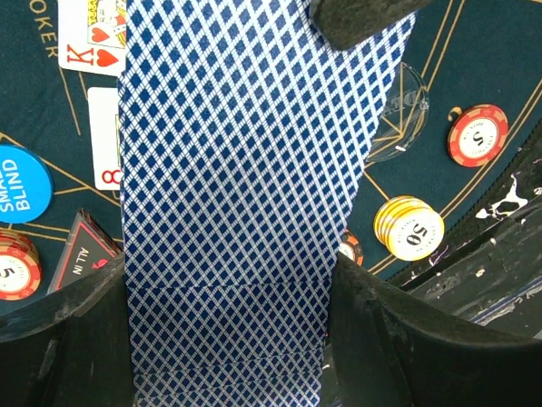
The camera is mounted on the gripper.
> Which one's nearer, the spot at pixel column 70, row 100 or the spot at pixel column 177, row 17?
the spot at pixel column 177, row 17
> Which object has the greater depth, the spot at pixel column 44, row 32 or the spot at pixel column 431, row 209?
the spot at pixel column 431, row 209
> For this image, is the spot at pixel column 130, row 211 less than 20 cm away from the camera?
yes
> Range to the spot at pixel column 182, row 69? Measure in cm.
8.3 cm
> I want to know how far the spot at pixel column 70, row 100 is from the spot at pixel column 165, row 6. Measure in cm.
17.4 cm
> What's the depth to the spot at pixel column 165, row 6? Measure in cm.
7.6 cm
